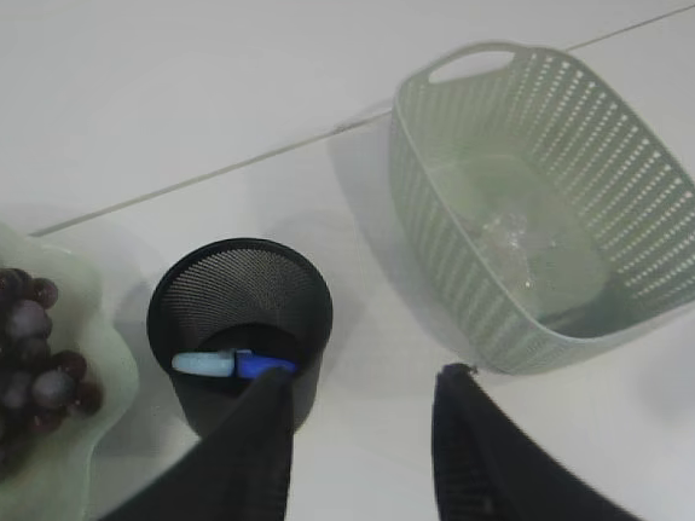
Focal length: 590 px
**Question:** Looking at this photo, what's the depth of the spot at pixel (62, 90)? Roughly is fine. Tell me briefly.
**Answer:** The spot at pixel (62, 90) sits about 0.46 meters away.

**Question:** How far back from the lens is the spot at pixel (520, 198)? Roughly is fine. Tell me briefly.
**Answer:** Maybe 0.45 meters.

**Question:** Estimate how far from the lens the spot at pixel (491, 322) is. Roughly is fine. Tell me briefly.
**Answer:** That's 0.33 meters.

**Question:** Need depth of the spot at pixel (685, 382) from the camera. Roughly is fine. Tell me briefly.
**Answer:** Looks like 0.39 meters.

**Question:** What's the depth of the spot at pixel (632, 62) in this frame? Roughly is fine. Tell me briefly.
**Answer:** Looks like 0.56 meters.

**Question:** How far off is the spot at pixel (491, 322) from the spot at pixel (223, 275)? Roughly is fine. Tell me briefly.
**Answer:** Approximately 0.15 meters.

